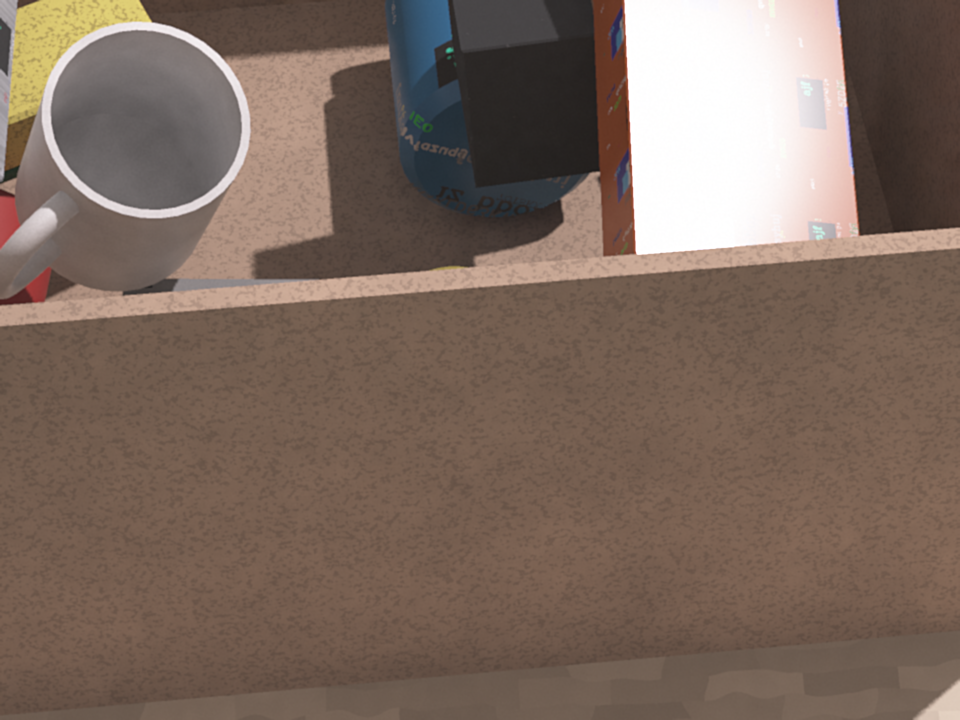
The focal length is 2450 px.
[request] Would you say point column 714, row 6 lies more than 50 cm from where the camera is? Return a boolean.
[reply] true
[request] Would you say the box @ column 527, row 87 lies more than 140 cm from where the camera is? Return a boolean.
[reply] false
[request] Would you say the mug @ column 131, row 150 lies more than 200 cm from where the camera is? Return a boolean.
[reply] false
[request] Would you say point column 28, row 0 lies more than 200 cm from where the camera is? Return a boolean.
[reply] false
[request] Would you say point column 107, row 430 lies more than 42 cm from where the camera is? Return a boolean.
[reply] true
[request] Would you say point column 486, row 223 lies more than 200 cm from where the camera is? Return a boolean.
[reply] false
